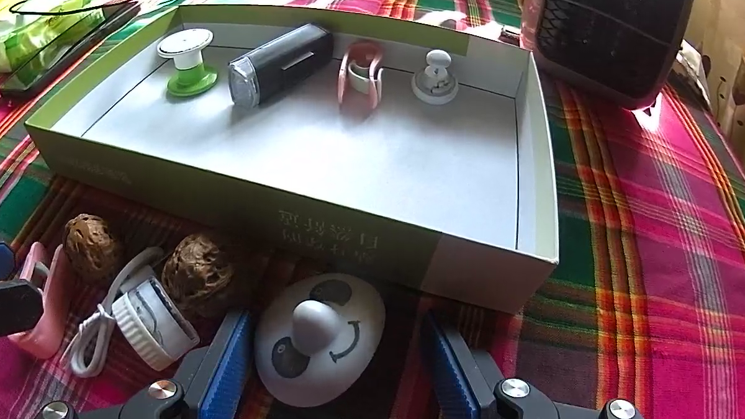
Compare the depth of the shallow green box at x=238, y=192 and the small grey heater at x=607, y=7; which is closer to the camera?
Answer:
Should be the shallow green box.
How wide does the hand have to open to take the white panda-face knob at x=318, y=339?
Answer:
Probably around 1.3 cm.
